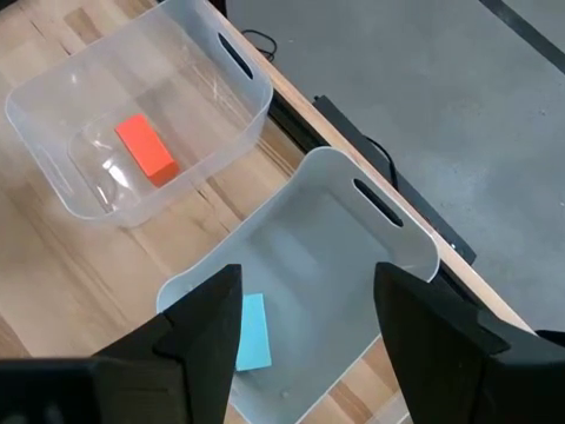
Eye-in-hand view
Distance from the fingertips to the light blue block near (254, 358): 23.8 centimeters.
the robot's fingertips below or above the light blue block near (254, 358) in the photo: Above.
